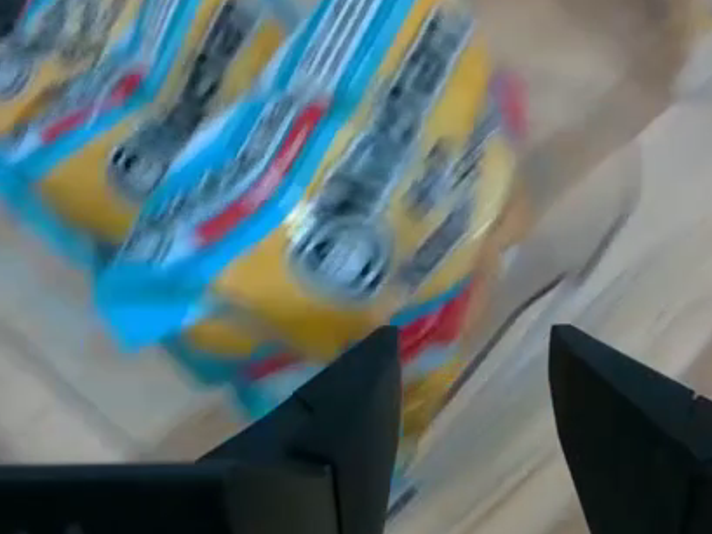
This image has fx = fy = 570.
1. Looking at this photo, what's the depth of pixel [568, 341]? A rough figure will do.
9 centimetres
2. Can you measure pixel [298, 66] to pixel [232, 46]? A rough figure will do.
7 centimetres
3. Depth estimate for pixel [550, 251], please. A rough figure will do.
26 centimetres
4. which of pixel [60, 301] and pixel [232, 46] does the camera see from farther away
pixel [60, 301]
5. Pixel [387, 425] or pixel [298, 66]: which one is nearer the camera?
pixel [387, 425]
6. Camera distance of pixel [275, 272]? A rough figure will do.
14 centimetres
